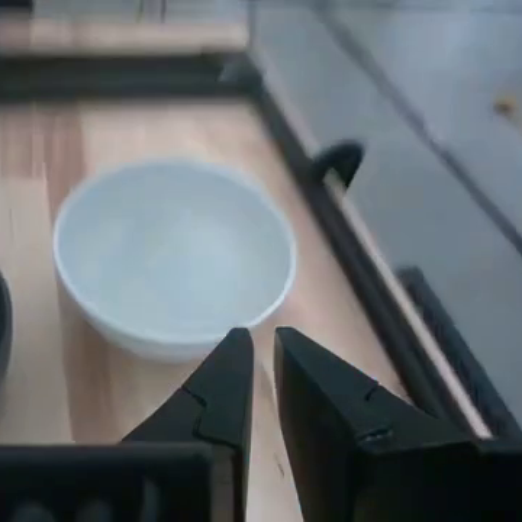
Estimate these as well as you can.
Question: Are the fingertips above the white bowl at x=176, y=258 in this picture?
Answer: no

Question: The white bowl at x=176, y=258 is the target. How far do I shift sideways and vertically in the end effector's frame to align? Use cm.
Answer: left: 4.3 cm, down: 7.1 cm

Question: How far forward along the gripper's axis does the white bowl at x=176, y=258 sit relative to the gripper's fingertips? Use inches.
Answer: 9.9 in

